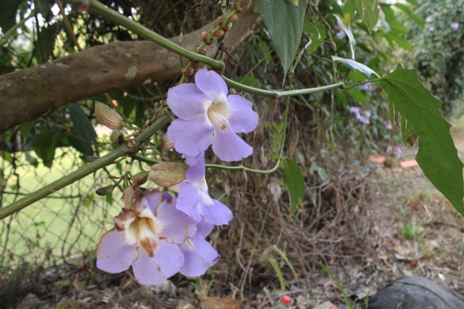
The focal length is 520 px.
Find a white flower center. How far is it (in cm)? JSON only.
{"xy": [219, 114], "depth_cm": 41.8}
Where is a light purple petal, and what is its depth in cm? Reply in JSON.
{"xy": [158, 264], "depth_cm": 39.1}
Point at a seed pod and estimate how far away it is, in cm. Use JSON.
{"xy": [168, 173], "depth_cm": 40.2}
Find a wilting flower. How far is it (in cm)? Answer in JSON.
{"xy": [147, 238], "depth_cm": 39.8}
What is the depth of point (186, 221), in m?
0.391
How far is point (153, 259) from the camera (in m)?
0.393
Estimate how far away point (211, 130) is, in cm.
40.8
